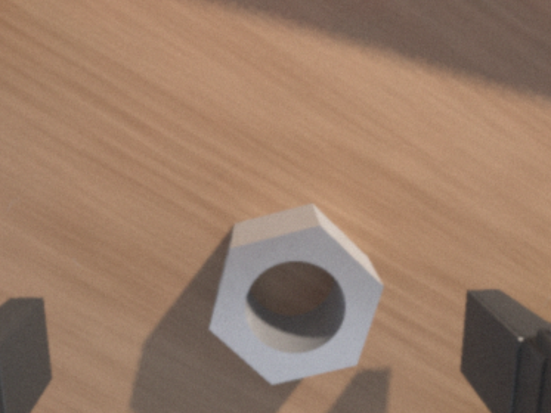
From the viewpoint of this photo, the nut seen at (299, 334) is 140mm away.
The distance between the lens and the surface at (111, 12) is 127mm.
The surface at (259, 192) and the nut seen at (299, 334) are 40mm apart.
